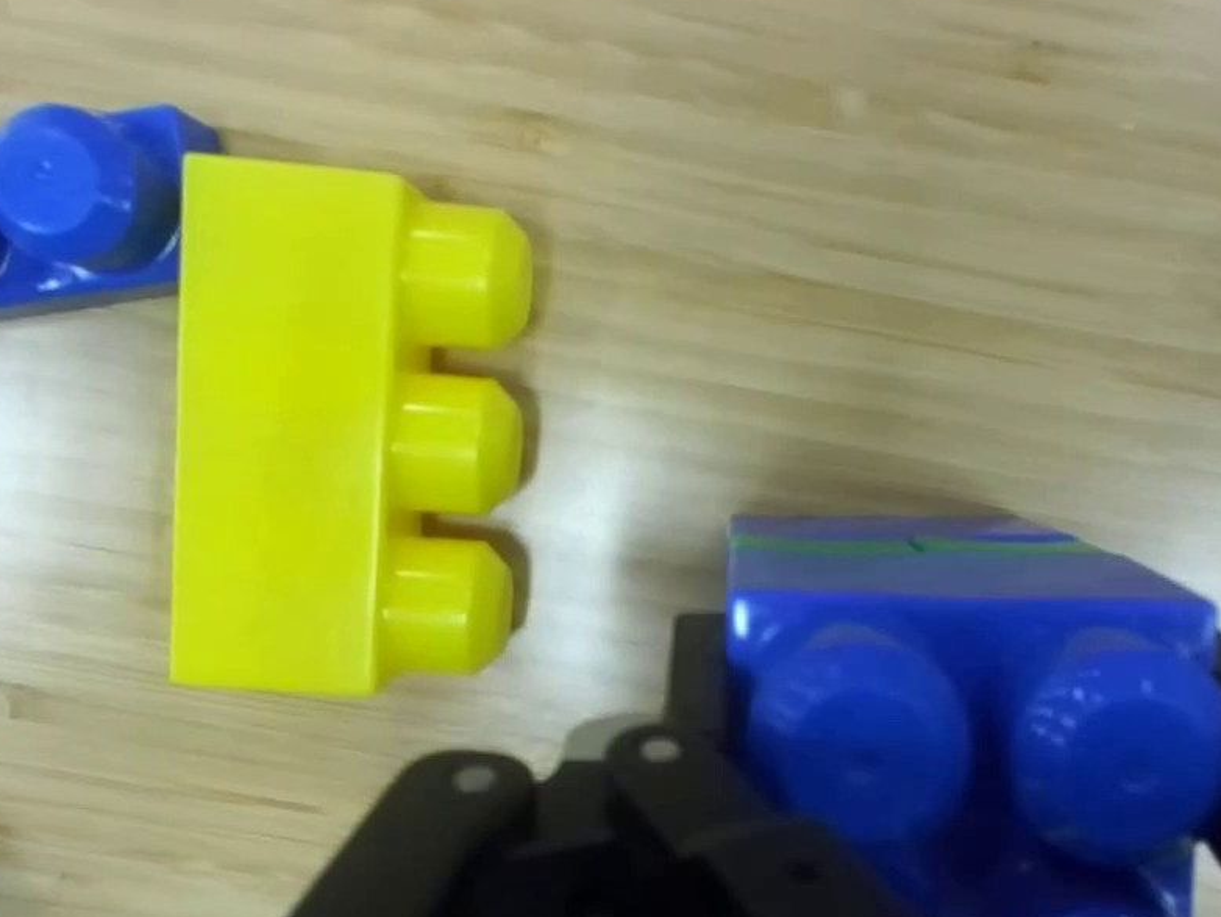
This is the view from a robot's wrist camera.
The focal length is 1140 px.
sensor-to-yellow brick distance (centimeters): 21.1
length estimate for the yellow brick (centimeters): 9.6
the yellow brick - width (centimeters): 6.3
